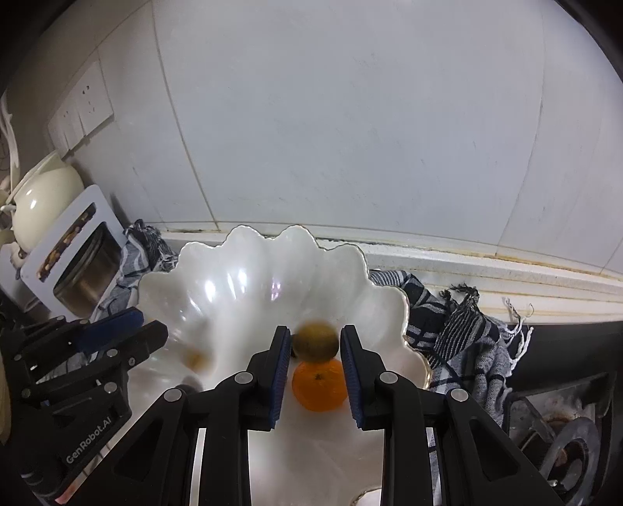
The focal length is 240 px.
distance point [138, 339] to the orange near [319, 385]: 128 mm
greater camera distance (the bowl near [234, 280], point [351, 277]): The bowl near [234, 280]
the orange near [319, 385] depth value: 162 mm
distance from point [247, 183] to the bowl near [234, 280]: 104 mm
